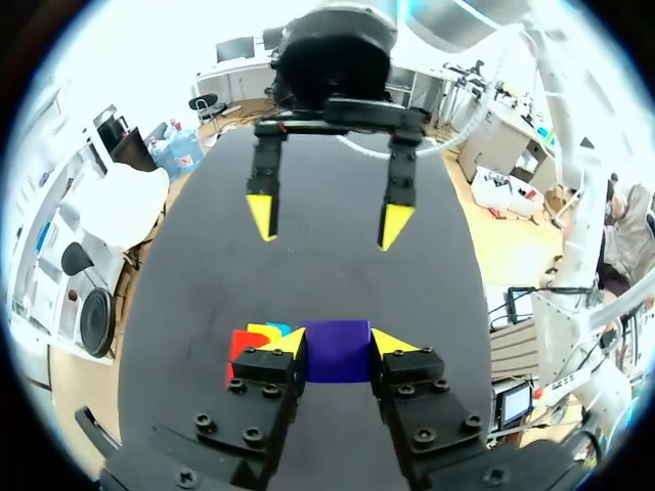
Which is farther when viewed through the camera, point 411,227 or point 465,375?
point 411,227

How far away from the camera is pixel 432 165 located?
0.512 metres

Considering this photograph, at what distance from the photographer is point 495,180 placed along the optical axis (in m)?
1.439

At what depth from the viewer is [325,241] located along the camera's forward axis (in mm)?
371

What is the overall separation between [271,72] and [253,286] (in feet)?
10.127

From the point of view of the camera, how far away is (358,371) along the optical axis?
9.2 cm

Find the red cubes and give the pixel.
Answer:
(244, 347)

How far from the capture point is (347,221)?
395 millimetres

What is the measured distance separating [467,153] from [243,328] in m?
2.220

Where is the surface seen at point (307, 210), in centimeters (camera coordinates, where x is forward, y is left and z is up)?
(40.4, 5.7, 7.7)

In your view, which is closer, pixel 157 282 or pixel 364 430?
pixel 364 430

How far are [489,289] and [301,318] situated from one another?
0.913 metres

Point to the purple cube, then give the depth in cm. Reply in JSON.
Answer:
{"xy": [338, 351], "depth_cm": 9.8}

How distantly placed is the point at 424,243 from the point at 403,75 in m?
2.663

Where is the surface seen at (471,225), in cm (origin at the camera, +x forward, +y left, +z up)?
(141.6, -102.2, 19.0)

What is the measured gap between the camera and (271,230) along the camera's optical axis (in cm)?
16.7

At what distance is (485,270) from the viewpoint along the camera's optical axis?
3.988 ft

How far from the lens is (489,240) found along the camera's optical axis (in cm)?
135.3

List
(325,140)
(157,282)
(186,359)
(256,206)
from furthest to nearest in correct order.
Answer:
1. (325,140)
2. (157,282)
3. (186,359)
4. (256,206)
